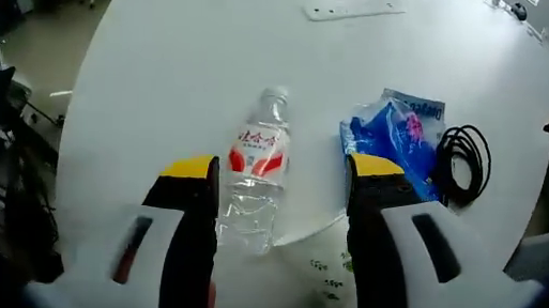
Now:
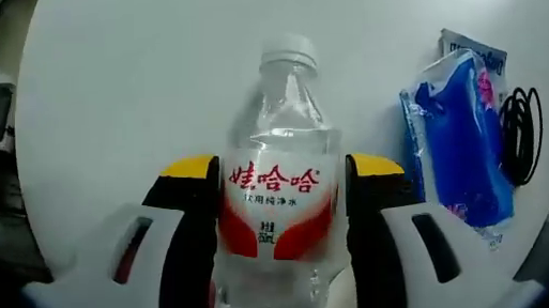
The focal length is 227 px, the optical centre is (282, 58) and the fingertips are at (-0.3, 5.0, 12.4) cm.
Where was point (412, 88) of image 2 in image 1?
[349, 120]
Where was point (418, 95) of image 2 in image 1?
[352, 125]
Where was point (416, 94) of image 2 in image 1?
[351, 124]
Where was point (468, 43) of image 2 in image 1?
[401, 96]
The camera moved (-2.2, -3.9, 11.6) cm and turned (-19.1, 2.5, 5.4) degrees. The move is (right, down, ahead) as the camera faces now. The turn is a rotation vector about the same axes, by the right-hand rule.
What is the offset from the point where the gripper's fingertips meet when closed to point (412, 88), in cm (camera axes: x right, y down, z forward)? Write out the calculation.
Same point in image 1: (349, 120)
Lens distortion: too large to triangulate
Depth by eye ≈ 13.4 cm
Right of the camera ≈ 8.7 cm
Down from the camera ≈ 2.0 cm
From the fingertips = (right, down, depth) - fingertips = (8.7, 2.0, 13.4) - (-0.3, 5.0, 12.4) = (9.0, -3.0, 1.0) cm
Between the fingers? no
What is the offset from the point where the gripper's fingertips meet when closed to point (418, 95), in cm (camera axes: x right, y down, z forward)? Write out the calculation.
Same point in image 1: (352, 125)
Lens distortion: too large to triangulate
Depth by eye ≈ 12.9 cm
Right of the camera ≈ 9.0 cm
Down from the camera ≈ 2.4 cm
From the fingertips = (right, down, depth) - fingertips = (9.0, 2.4, 12.9) - (-0.3, 5.0, 12.4) = (9.3, -2.6, 0.5) cm
Between the fingers? no
